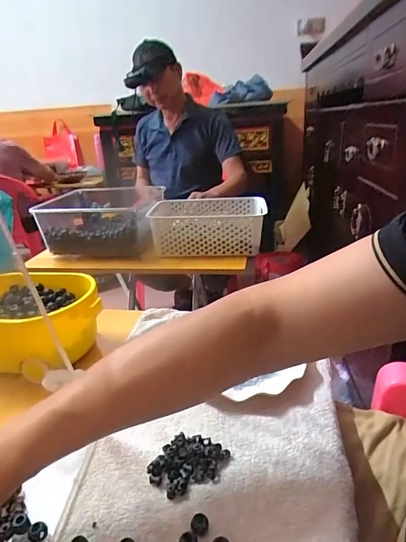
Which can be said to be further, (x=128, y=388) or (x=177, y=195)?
(x=177, y=195)

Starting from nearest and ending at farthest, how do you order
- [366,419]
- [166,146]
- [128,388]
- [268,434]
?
1. [128,388]
2. [268,434]
3. [366,419]
4. [166,146]

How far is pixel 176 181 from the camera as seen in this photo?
1.691m

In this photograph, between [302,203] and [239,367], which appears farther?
[302,203]

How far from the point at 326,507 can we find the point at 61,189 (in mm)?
2012

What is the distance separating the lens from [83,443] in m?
0.317

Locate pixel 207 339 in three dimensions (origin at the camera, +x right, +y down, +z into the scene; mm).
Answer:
(4, 59, 329)

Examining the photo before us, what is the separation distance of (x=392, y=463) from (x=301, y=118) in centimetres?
224.1

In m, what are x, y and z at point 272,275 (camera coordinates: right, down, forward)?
(0.308, 0.020, 1.694)

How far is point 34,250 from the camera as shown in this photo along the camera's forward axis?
1.949m

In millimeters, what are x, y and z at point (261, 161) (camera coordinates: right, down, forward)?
(314, -583, 2025)

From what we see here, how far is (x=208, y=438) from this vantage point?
413 millimetres

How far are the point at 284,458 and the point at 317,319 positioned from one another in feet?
0.548

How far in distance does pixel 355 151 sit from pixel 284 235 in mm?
810

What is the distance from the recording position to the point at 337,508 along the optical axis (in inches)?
13.46

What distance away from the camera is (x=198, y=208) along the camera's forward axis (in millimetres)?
1165

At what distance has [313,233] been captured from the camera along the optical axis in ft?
5.612

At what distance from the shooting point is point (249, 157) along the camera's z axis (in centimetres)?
197.4

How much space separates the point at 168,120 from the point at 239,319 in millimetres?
1421

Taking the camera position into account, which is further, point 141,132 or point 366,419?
point 141,132

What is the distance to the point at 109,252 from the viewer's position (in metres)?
1.107

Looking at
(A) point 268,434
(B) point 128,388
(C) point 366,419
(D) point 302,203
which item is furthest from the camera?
(D) point 302,203

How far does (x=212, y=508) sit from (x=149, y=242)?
88.6cm
